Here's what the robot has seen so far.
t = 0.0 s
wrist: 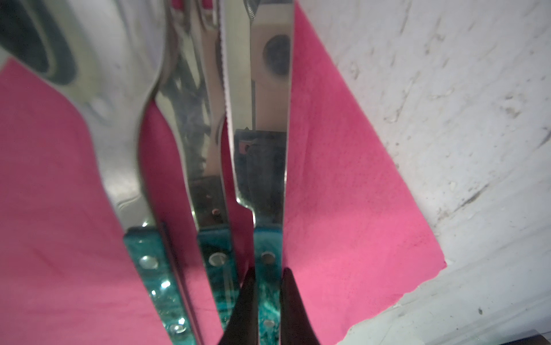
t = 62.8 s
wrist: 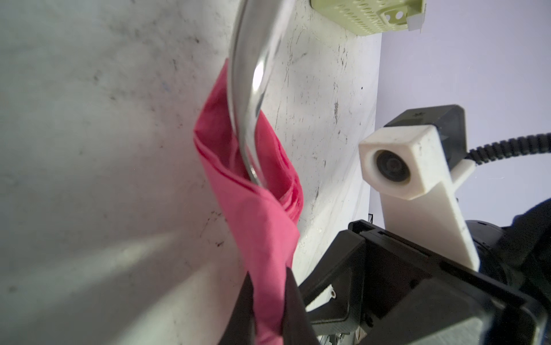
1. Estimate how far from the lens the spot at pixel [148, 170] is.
It's roughly 78mm from the lens.
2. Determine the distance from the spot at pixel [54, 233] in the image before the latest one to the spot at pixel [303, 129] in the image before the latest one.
approx 92mm
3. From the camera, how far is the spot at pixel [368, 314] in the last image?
The camera is 144mm from the spot at pixel [368, 314] in the last image.
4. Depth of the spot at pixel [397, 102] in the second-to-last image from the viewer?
That's 71mm.
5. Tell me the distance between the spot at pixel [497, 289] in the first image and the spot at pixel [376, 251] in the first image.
Around 158mm.
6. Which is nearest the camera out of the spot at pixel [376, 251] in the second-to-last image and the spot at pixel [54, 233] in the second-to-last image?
the spot at pixel [54, 233] in the second-to-last image
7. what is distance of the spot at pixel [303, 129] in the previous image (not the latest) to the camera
Depth: 66mm.
